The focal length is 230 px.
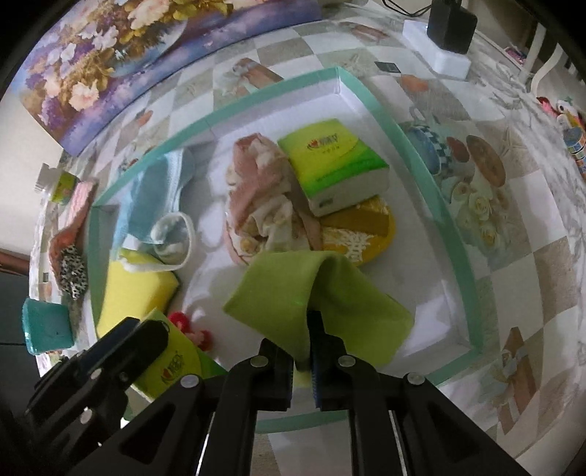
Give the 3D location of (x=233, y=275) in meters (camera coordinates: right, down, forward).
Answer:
(-0.043, 0.012, 0.151)

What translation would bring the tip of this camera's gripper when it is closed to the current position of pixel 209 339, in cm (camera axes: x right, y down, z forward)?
(-6.4, 2.2, 1.6)

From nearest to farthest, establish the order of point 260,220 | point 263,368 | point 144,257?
point 263,368 < point 260,220 < point 144,257

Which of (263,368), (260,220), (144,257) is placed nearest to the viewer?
(263,368)

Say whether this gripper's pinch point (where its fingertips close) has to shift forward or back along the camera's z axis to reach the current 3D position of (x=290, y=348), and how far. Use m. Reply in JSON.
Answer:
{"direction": "back", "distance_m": 0.046}

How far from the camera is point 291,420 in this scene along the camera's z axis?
0.111 metres

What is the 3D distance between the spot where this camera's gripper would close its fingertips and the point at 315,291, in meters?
0.039

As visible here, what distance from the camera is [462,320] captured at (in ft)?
0.358

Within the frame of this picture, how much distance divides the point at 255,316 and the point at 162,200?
138 millimetres

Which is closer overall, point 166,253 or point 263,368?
point 263,368

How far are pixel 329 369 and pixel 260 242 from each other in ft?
0.251

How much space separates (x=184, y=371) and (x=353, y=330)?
0.097m

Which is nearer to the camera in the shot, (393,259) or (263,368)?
(263,368)

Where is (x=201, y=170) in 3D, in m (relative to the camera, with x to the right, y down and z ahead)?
(-0.082, -0.076, 0.172)

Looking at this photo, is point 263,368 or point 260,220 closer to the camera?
point 263,368

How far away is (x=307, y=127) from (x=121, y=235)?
0.155 m

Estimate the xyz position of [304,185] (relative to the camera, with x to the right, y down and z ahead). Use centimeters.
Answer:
(0.4, -3.8, 11.2)

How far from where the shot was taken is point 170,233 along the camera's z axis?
15.0cm

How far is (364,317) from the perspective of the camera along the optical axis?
106mm

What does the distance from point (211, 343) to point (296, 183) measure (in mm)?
123

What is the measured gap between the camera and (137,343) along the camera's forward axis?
8.4 centimetres

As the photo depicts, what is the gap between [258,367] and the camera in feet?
0.245

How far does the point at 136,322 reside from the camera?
10.8 cm

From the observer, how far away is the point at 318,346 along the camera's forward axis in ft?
0.289

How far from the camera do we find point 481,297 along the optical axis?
0.117 m

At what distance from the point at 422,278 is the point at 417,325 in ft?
0.098

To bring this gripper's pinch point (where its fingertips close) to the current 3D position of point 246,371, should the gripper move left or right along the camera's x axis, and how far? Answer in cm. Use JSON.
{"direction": "left", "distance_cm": 1.9}
